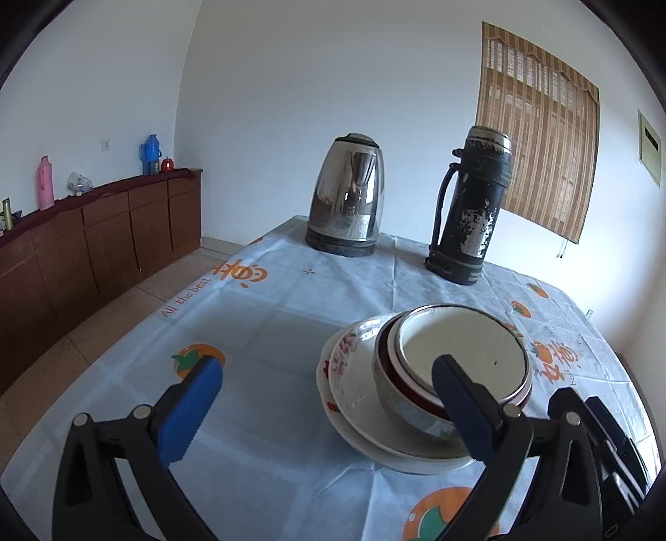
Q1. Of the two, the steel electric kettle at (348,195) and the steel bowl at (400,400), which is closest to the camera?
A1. the steel bowl

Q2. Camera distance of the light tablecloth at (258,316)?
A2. about 30.8 cm

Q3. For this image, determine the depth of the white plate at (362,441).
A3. about 14.5 cm

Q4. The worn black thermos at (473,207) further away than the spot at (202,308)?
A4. yes

